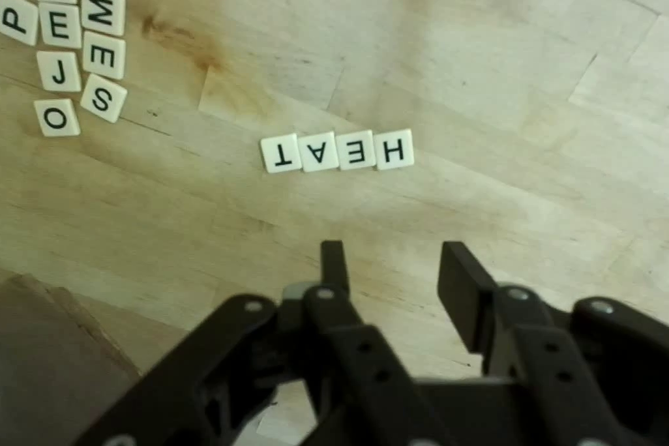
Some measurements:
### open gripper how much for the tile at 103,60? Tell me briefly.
The tile at 103,60: about 2.0 centimeters.

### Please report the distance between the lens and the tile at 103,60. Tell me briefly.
23.0 centimeters.

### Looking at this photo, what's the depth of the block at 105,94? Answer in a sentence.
The block at 105,94 sits about 23.8 centimeters away.

